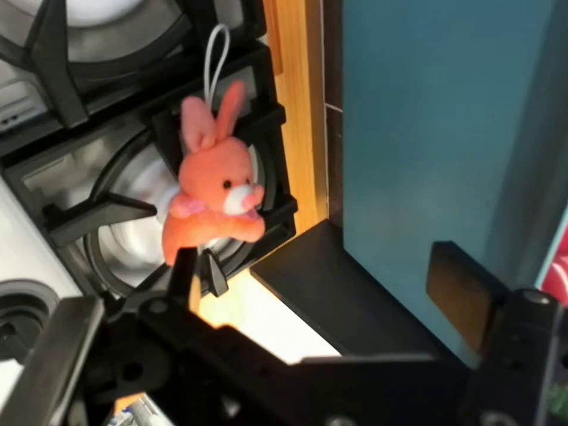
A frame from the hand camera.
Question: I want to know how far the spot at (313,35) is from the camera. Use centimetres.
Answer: 25.3cm

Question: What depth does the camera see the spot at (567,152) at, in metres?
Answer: 0.148m

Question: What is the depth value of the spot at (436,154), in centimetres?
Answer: 19.9cm

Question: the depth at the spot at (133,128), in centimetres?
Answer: 18.7cm

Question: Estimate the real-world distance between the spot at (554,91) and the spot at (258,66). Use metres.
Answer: 0.123m

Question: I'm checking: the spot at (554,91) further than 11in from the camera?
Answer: no

